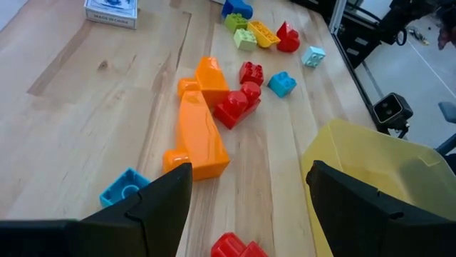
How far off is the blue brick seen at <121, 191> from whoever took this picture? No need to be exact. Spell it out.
Eighteen centimetres

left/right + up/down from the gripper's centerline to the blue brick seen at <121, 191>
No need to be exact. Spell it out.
Left by ten centimetres; down by five centimetres

